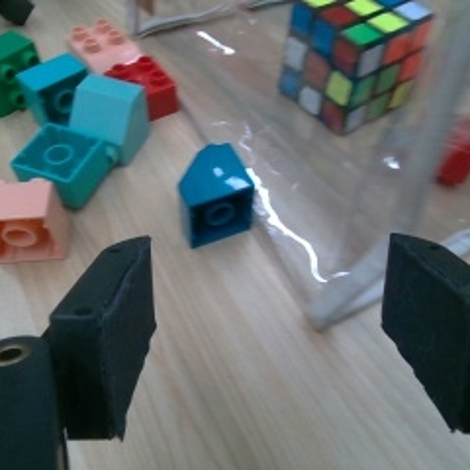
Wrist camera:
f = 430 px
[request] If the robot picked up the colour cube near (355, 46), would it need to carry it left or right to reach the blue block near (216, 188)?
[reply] Left
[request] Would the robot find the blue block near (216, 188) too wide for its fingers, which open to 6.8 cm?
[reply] No
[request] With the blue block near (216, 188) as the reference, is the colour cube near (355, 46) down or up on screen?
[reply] Up
